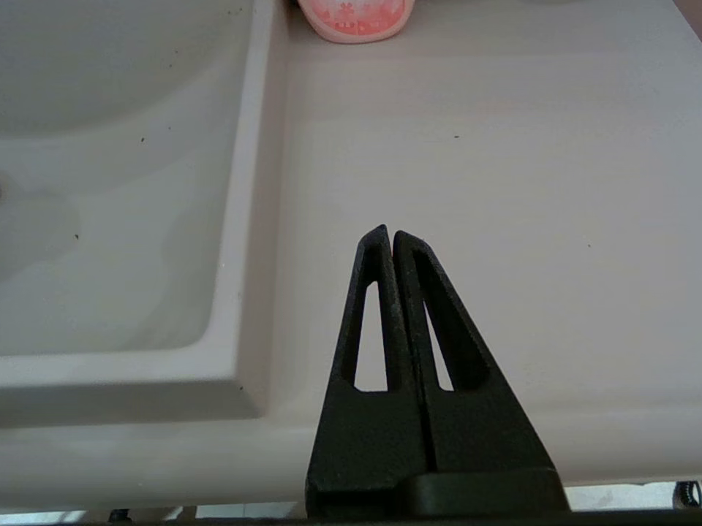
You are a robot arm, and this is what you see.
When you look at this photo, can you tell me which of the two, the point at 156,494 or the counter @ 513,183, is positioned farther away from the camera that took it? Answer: The counter @ 513,183.
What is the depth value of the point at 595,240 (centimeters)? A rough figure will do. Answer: 30 centimeters.
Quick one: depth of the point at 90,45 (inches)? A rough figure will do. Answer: 16 inches.
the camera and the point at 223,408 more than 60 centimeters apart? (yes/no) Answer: No.
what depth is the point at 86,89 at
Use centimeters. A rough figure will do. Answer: 42 centimeters.
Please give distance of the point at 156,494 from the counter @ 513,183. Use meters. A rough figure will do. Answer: 0.30 meters.
